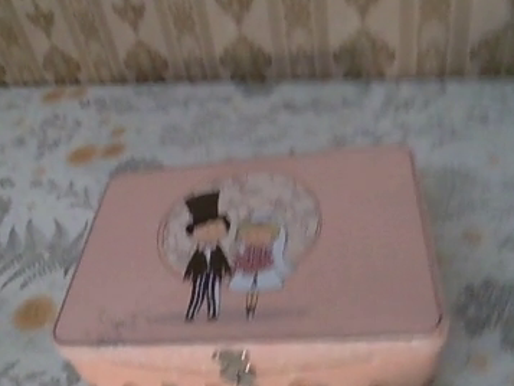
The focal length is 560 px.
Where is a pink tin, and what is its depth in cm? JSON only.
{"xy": [259, 284], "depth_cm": 35.8}
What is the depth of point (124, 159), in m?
0.649
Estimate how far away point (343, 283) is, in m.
0.342
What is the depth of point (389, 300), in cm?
32.5
